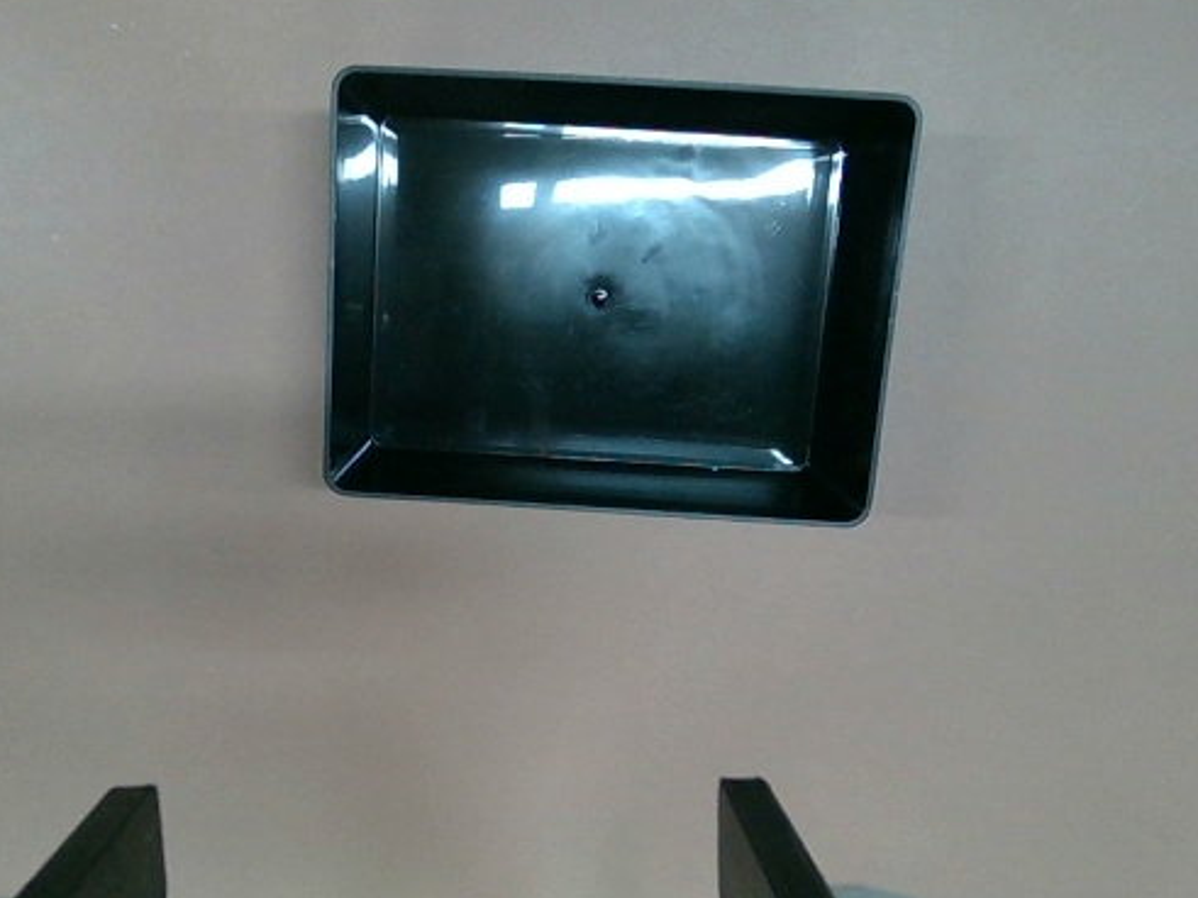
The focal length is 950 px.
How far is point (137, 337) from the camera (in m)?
0.643
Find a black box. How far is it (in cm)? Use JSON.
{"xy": [884, 306], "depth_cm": 54.9}
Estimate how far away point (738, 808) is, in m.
0.141
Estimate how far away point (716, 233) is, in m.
0.615
